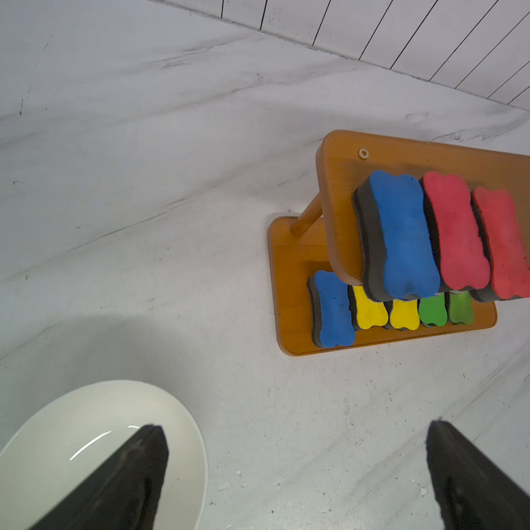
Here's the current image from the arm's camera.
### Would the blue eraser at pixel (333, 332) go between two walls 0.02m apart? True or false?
False.

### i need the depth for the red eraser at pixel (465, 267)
Approximately 0.175m.

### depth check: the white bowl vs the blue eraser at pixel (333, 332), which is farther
The blue eraser.

